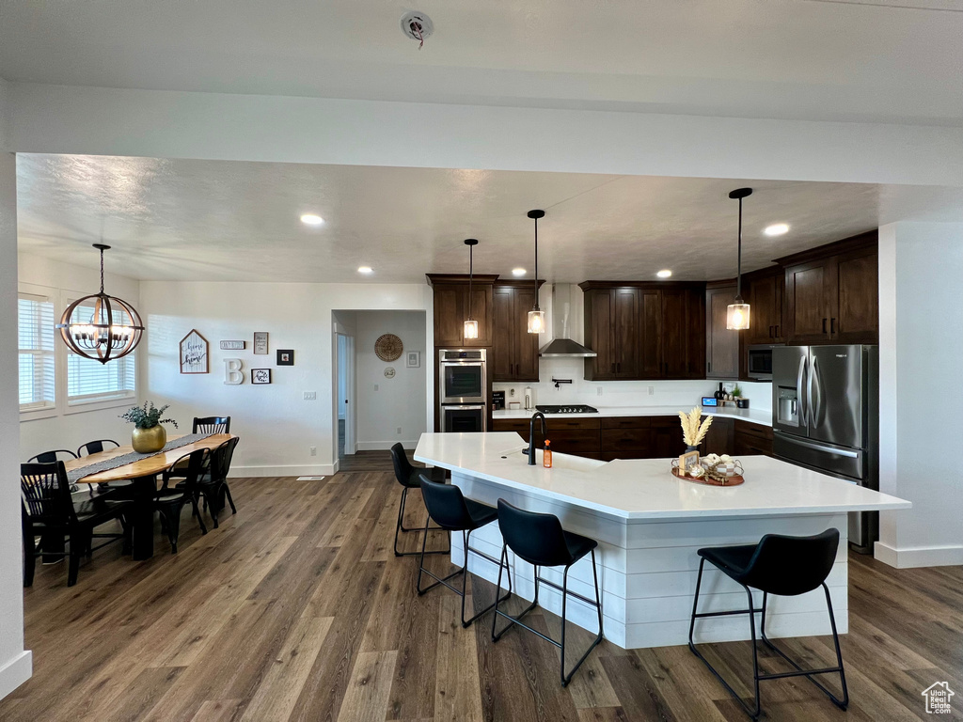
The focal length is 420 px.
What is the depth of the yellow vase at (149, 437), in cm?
378.9
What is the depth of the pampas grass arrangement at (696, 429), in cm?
250.0
